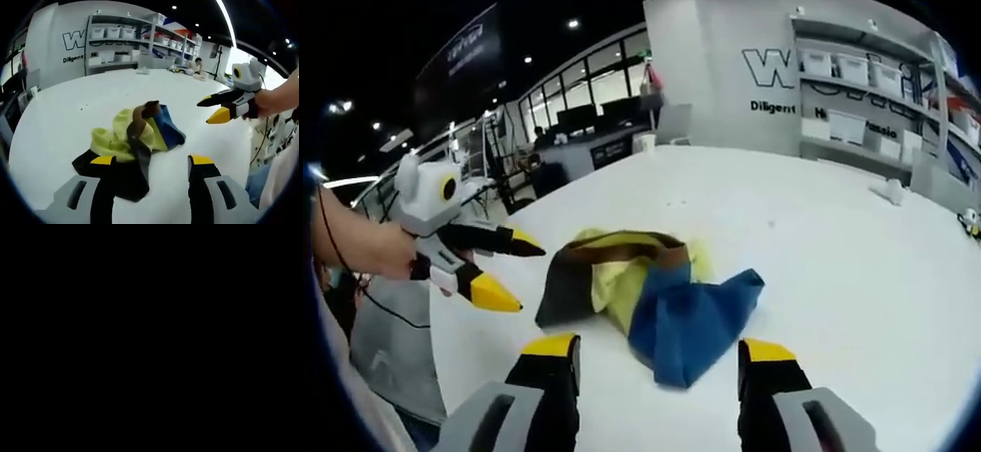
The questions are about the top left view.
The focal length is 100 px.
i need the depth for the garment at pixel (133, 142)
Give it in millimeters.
142

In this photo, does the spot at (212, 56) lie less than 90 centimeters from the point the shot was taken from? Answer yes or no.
No

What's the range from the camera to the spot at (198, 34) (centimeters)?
342.0

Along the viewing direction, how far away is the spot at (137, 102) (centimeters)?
42.2

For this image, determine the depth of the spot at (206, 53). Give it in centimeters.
405.7

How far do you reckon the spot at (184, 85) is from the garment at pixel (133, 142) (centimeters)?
72.7

